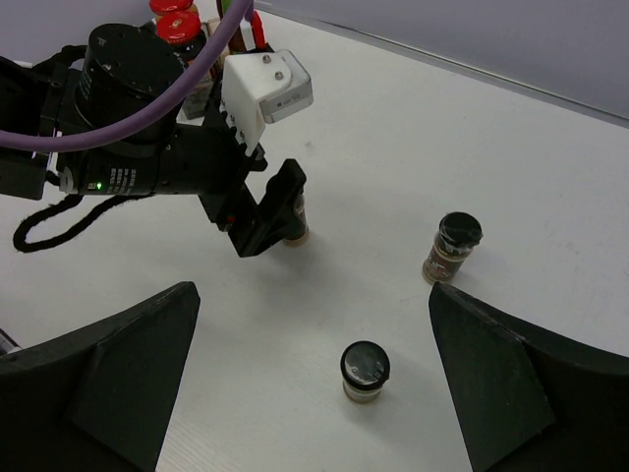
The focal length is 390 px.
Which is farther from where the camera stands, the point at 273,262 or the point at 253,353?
the point at 273,262

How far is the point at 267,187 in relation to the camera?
12.36 inches

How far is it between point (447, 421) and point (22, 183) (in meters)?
0.409

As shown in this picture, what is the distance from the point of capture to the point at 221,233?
20.29 inches

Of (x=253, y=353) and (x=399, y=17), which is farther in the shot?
(x=399, y=17)

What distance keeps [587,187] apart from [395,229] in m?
0.265

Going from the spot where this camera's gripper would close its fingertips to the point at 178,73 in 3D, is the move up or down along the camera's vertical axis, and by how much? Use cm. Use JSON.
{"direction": "up", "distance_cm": 11.5}

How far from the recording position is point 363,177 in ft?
1.787

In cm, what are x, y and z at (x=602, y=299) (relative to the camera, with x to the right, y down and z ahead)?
(33.0, 7.3, 43.3)

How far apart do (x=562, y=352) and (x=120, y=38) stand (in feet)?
0.803

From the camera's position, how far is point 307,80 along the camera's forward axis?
267 mm

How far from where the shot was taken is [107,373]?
3.38 inches

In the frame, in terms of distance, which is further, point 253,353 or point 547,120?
point 547,120

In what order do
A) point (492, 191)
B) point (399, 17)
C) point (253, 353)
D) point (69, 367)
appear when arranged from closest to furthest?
1. point (69, 367)
2. point (253, 353)
3. point (492, 191)
4. point (399, 17)

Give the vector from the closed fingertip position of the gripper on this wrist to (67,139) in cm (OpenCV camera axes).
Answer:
(-12.7, -7.0, 5.0)

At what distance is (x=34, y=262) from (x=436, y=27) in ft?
2.342

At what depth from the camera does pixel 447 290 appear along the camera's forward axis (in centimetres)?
12.9

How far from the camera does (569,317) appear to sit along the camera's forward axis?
42.6 cm

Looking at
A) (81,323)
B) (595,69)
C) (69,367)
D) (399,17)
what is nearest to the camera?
(69,367)

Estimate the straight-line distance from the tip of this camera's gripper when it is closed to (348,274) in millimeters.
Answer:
328

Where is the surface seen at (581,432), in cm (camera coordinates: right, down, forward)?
(4.5, 3.3, 6.3)

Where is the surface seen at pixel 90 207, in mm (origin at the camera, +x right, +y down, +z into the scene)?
(-317, -38, 554)

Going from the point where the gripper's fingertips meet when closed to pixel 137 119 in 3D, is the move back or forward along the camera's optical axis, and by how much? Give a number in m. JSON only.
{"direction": "forward", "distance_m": 0.049}

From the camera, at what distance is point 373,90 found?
2.077ft

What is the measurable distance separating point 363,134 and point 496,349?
52.7cm

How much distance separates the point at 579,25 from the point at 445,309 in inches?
23.86

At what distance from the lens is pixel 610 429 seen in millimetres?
58
